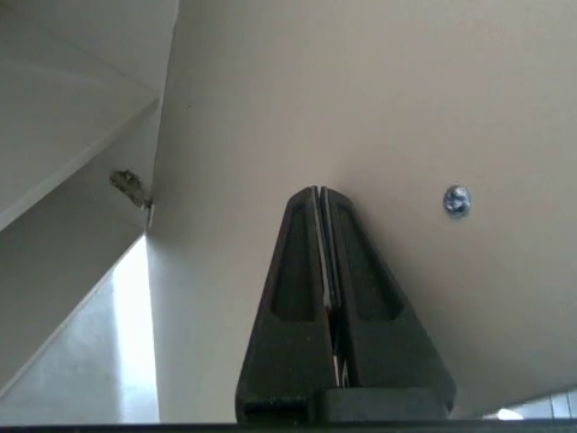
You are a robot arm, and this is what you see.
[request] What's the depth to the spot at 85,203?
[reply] 61.9 cm
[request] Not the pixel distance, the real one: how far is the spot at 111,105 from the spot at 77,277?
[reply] 26.8 cm
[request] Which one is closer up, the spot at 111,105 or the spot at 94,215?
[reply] The spot at 111,105
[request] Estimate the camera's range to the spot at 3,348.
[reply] 47.9 cm
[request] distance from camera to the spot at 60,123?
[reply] 38.3 cm
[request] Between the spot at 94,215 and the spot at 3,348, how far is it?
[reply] 21.6 cm
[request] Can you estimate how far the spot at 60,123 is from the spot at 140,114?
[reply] 8.3 cm
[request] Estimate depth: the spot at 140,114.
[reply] 44.0 cm
